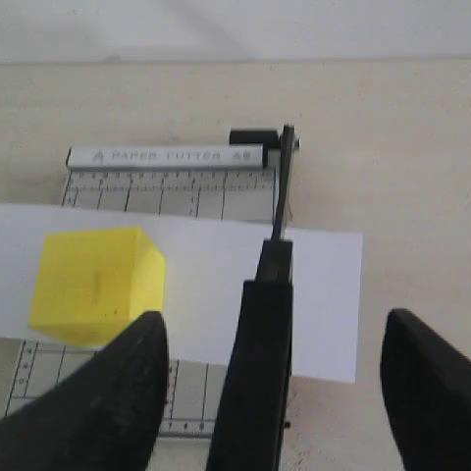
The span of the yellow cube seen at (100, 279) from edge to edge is 8 cm.
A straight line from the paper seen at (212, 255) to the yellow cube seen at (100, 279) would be 9 cm long.
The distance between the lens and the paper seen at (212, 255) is 36 cm.
